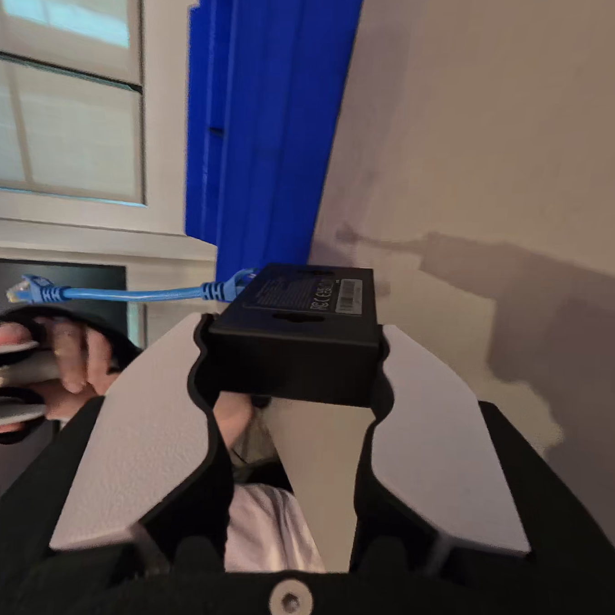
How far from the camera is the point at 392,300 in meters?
0.275

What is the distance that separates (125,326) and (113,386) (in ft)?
6.052

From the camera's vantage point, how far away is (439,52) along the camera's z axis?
24.5 cm

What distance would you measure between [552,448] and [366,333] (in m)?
0.128

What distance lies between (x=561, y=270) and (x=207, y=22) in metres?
0.458

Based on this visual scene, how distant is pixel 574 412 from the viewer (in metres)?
0.162

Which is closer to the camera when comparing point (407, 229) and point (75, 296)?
point (75, 296)

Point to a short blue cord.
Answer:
(142, 291)

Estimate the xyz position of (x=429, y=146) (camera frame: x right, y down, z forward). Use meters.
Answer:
(0.076, -0.099, 0.250)

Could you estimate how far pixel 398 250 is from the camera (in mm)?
271

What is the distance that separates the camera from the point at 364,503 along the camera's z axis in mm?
69

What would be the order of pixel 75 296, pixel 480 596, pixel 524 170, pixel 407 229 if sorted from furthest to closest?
pixel 407 229
pixel 75 296
pixel 524 170
pixel 480 596

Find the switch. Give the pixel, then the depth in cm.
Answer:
(295, 333), 10.9 cm

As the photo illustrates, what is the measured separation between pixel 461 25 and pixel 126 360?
31.4cm

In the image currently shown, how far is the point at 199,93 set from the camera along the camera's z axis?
46.7 centimetres

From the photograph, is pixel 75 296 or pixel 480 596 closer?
pixel 480 596

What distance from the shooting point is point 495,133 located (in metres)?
0.207

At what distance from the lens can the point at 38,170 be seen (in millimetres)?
2448

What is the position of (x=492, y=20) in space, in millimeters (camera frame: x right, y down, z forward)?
(95, -145, 213)
